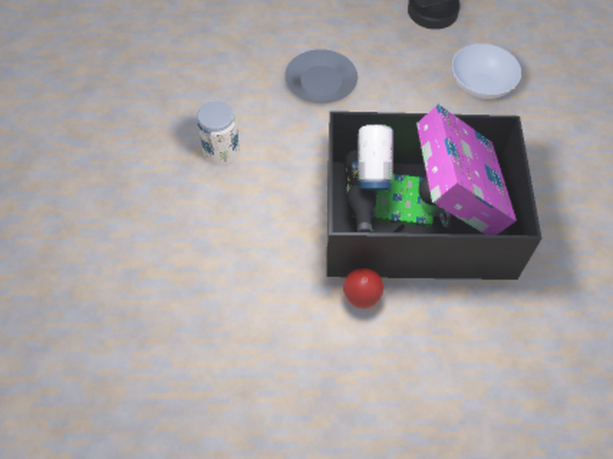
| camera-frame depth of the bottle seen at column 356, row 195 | 1.36 m. |
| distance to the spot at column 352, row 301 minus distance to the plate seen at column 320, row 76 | -0.36 m. |
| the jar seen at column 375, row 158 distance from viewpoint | 1.31 m. |
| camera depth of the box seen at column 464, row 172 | 1.22 m. |
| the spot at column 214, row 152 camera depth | 1.49 m. |
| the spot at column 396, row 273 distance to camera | 1.36 m. |
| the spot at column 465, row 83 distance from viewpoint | 1.65 m. |
